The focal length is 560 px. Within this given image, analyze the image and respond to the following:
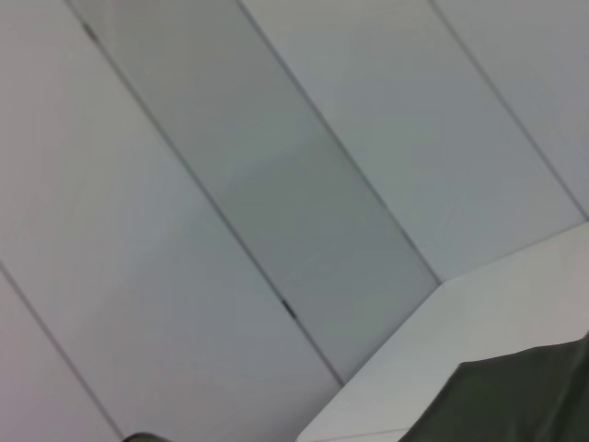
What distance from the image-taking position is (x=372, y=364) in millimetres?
1171

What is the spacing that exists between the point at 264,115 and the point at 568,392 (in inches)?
35.27

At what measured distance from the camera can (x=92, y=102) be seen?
113.4 centimetres

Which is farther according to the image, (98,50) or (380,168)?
(380,168)

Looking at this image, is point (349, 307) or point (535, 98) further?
point (349, 307)

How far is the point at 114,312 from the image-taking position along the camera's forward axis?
1087mm

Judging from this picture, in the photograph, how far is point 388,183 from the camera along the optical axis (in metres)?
1.35

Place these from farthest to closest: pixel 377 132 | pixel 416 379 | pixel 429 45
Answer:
pixel 377 132, pixel 429 45, pixel 416 379

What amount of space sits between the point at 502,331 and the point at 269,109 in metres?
0.71

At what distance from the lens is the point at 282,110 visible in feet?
4.30

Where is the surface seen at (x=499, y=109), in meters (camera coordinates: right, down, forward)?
(0.387, -0.222, 1.089)

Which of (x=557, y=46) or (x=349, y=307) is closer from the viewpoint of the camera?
(x=557, y=46)

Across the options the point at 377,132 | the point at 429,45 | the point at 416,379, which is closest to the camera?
the point at 416,379

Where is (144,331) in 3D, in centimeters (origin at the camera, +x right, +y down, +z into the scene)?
(-30.2, 21.1, 109.3)

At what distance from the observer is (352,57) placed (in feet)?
4.04

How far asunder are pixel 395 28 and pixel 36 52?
0.72 m

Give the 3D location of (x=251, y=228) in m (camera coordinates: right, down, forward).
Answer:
(-0.102, 0.011, 1.180)

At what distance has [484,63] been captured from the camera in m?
1.06

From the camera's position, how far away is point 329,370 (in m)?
1.17

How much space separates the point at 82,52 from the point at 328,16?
1.707 ft

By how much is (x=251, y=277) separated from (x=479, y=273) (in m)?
0.51

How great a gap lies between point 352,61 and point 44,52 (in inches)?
25.09

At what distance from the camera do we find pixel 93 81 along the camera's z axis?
114.3cm
